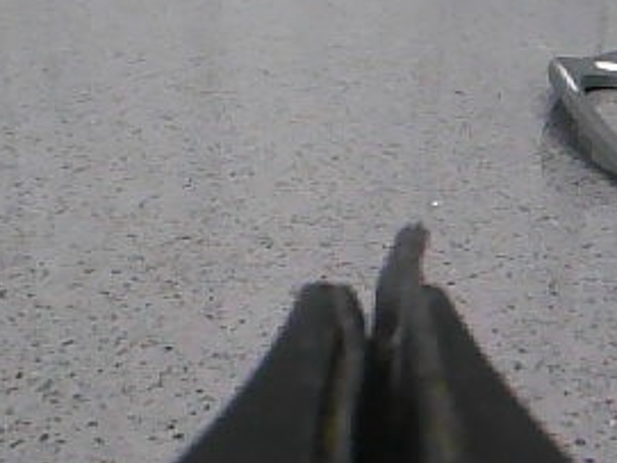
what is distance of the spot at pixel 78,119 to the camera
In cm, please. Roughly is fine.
49 centimeters

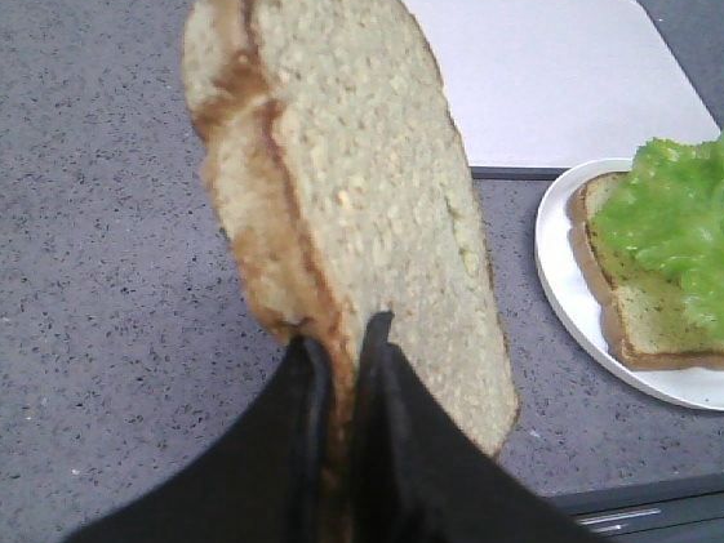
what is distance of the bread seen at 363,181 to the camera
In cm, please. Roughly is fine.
13 centimeters

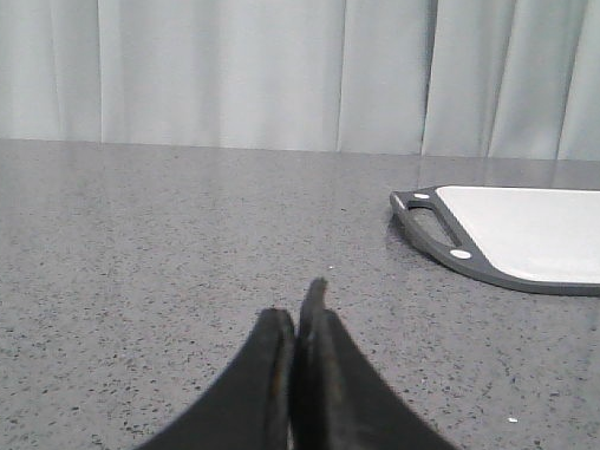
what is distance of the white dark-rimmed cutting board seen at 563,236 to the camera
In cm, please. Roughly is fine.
48 centimeters

